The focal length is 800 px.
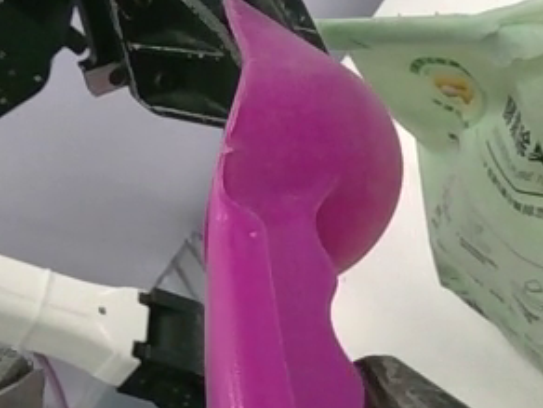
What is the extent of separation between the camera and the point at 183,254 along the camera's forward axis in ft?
3.109

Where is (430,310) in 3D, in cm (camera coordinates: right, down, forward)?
(11.8, 8.0, 61.1)

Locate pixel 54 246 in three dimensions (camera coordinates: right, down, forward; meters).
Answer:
(-0.245, 0.048, 0.888)

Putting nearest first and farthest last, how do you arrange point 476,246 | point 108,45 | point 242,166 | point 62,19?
point 242,166
point 108,45
point 62,19
point 476,246

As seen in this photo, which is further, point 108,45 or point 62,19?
point 62,19

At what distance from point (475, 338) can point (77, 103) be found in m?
0.482

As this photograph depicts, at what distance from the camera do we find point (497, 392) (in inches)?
20.86

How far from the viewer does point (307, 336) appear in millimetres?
125

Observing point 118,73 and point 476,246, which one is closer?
point 118,73

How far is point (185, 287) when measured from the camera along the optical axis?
2.987ft

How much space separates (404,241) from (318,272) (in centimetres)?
54.2

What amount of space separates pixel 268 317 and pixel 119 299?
50.3 centimetres

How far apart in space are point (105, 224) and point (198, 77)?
0.660 metres

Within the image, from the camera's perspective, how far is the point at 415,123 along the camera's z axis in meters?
0.461

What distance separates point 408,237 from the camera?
668 millimetres

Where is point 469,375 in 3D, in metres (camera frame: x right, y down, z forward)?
(0.134, 0.117, 0.554)

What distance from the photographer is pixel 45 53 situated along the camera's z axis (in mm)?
370

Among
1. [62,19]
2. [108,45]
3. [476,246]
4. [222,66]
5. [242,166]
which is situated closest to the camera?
[242,166]

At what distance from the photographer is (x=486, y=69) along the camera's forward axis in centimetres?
36.4

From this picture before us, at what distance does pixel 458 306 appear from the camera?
592 mm

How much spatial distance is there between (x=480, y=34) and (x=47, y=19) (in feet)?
0.613

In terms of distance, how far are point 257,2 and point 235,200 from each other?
11.9cm
